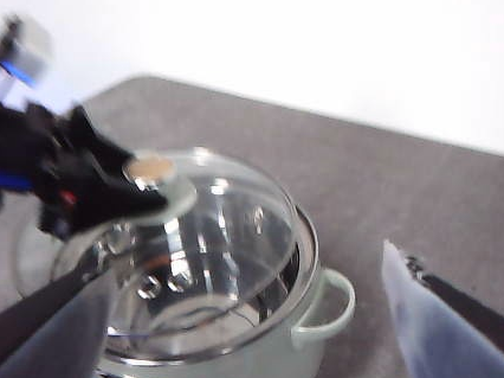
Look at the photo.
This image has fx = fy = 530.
(1) How far does the lid lie from the point of view of this shot? Answer in m. Digits only.
Solution: 0.561
(2) How far do the fingertips need to slide left or right to match up with the lid? Answer in m. Digits only. Positive means right.
Solution: -0.061
